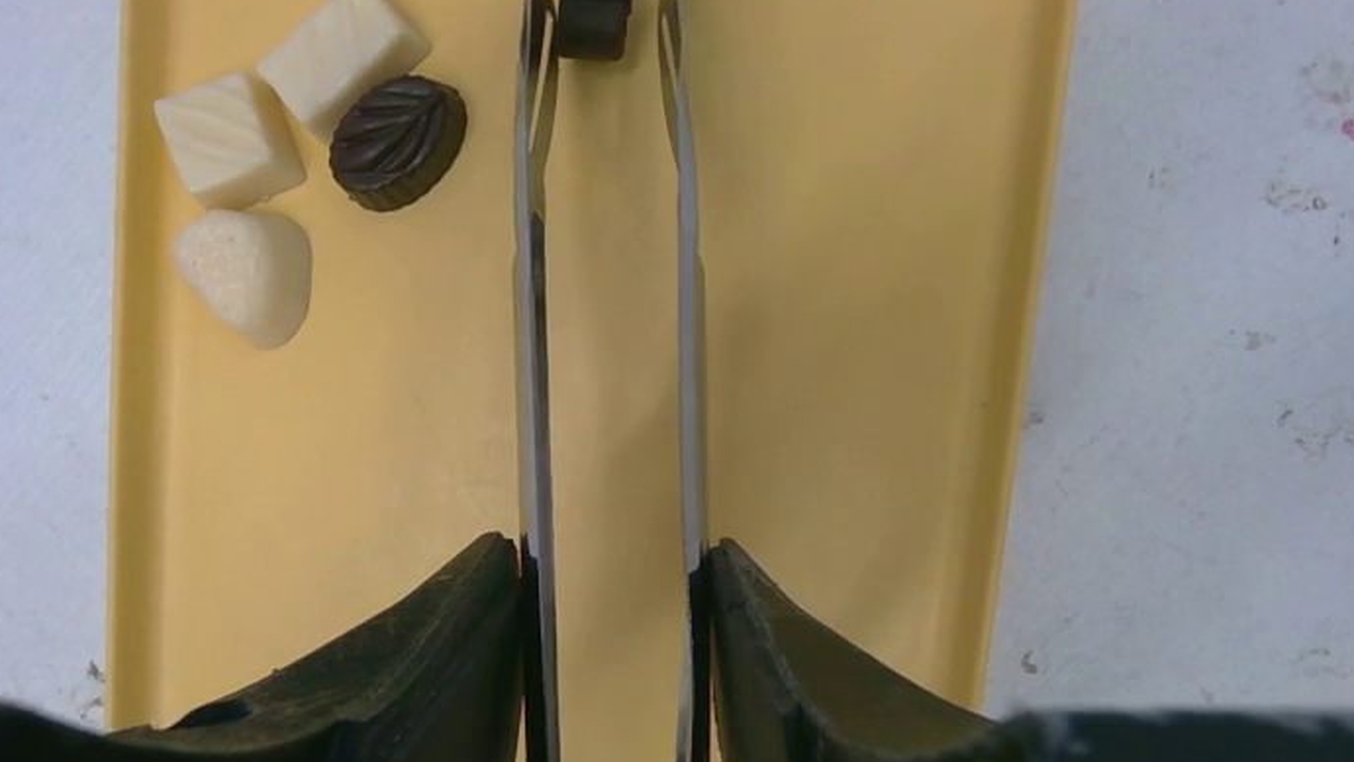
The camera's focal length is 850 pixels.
The camera sees the dark chocolate located at (398, 136) at a depth of 19.6 cm.
Edge to edge, the dark chocolate located at (398, 136) spans 3.4 cm.
Measured from the camera, the yellow tray located at (312, 455) is 21.9 cm away.
